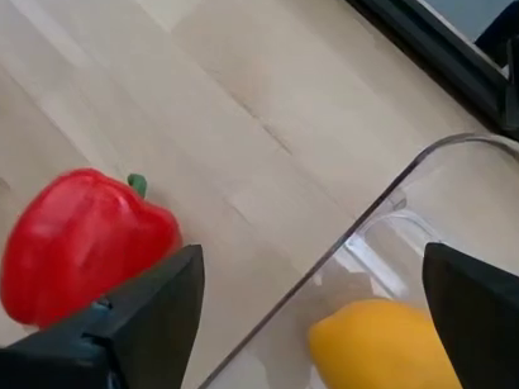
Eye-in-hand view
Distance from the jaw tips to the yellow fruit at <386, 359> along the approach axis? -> Approx. 5.2 cm
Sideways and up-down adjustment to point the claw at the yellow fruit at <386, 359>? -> Right 4.1 cm; down 7.5 cm
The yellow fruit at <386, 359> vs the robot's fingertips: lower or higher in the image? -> Lower
